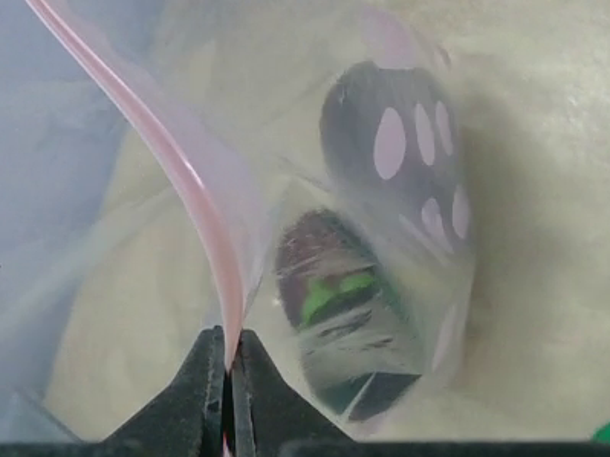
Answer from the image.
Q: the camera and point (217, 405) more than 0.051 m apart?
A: Yes.
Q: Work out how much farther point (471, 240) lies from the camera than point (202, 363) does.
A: 0.268 m.
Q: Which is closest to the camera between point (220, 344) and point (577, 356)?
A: Point (220, 344).
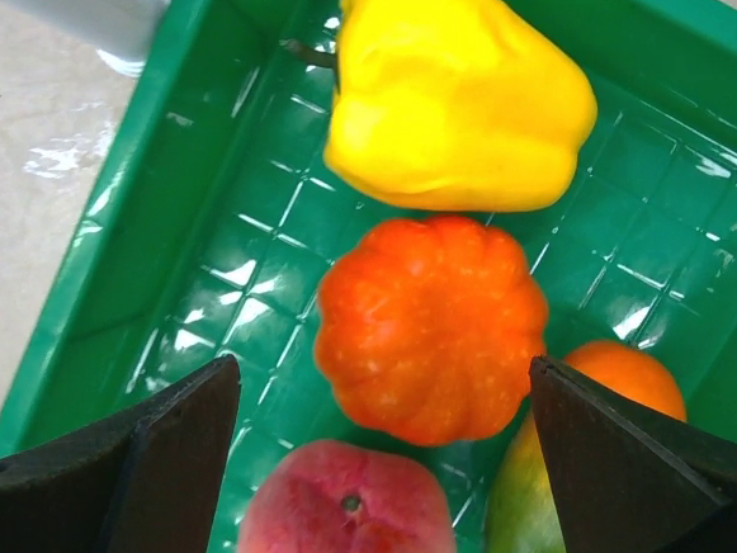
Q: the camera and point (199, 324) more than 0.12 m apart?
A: Yes.
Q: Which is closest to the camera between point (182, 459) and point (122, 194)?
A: Point (182, 459).
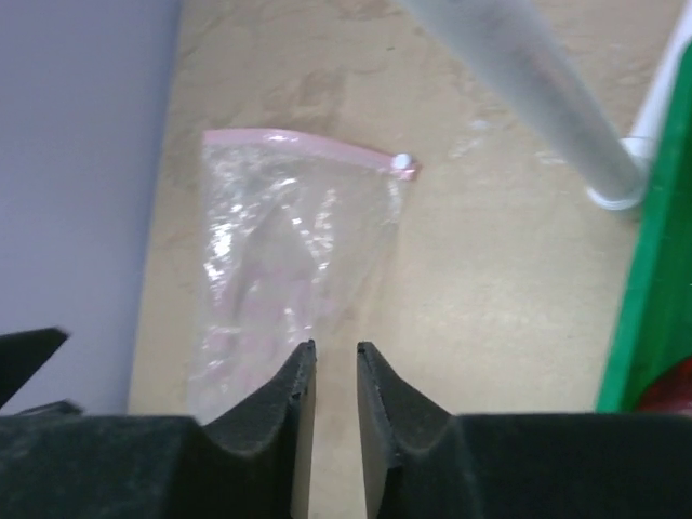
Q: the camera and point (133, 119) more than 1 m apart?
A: No.
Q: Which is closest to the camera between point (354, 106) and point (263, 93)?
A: Point (354, 106).
